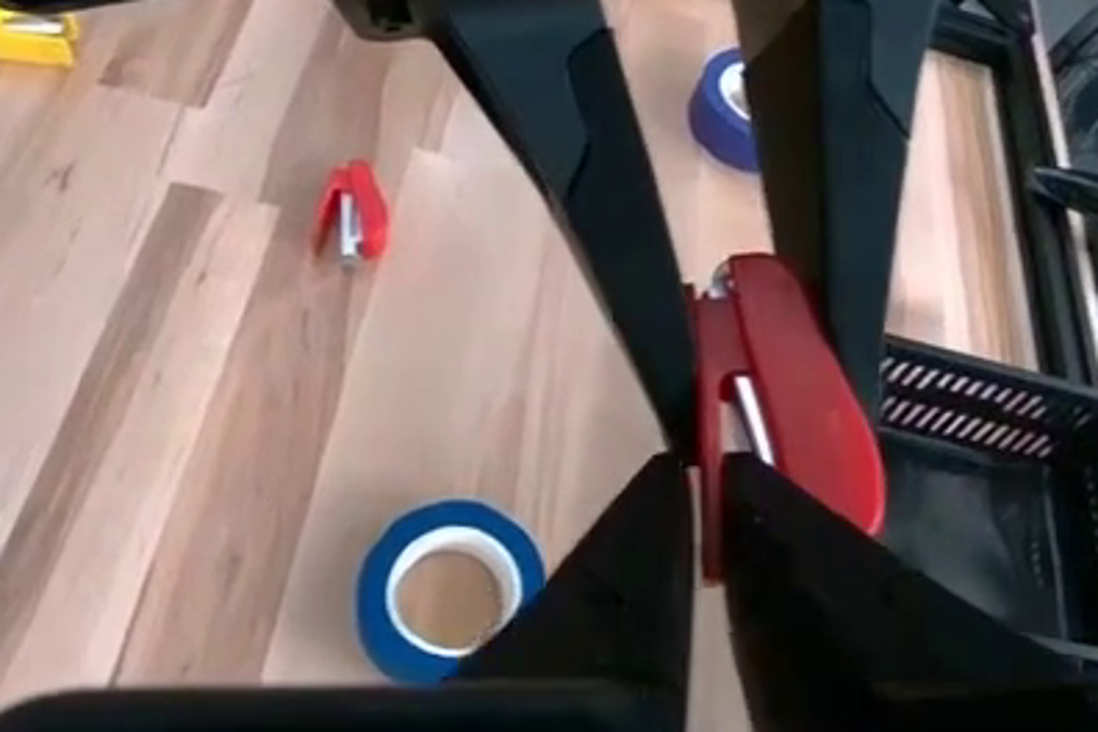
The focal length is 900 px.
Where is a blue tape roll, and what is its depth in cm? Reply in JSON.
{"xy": [713, 112], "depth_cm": 43.9}
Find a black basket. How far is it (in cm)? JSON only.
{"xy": [1021, 458], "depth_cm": 40.6}
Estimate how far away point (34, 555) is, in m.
0.29
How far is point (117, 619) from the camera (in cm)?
28.5
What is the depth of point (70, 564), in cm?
28.9
